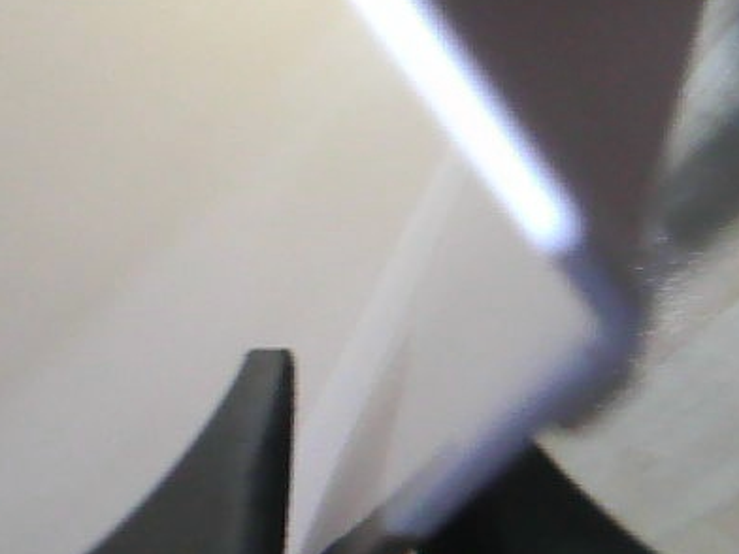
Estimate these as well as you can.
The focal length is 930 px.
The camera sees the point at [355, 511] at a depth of 109 millimeters.
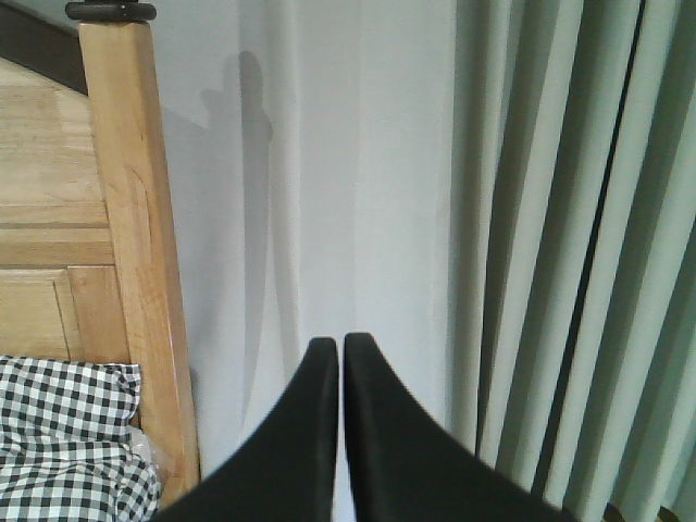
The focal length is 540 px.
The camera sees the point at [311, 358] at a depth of 103 millimeters.
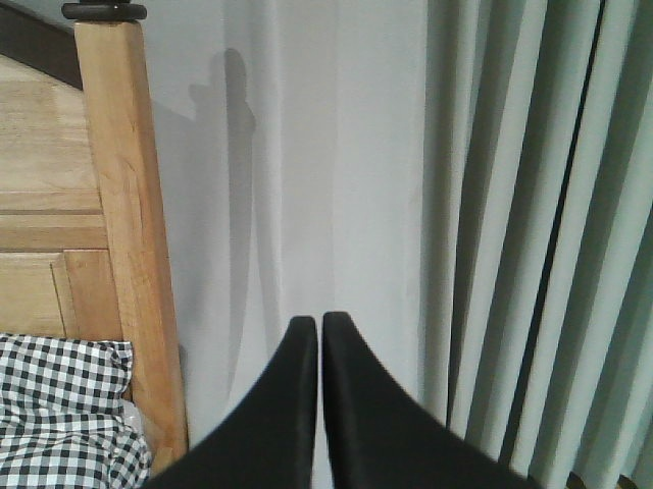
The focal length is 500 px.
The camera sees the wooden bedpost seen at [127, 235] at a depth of 687 millimeters.
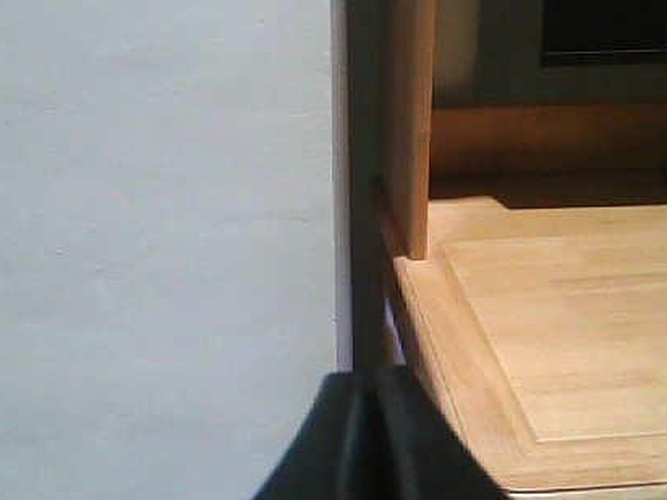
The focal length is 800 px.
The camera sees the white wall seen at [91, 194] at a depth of 681 millimeters.
